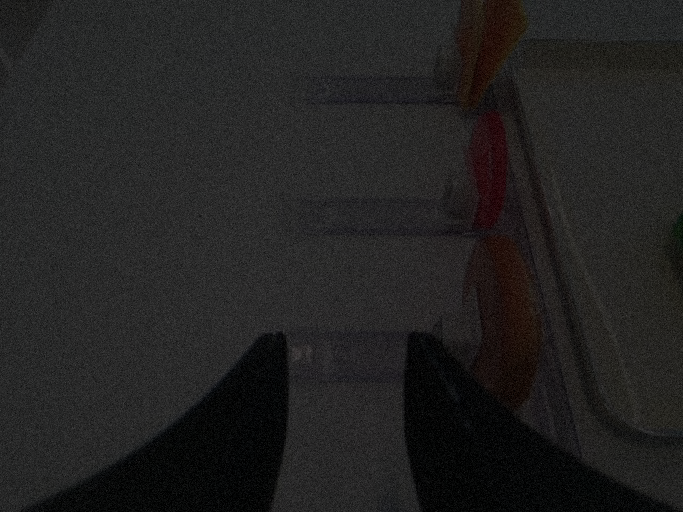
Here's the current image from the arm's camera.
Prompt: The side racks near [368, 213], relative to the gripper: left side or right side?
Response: Right

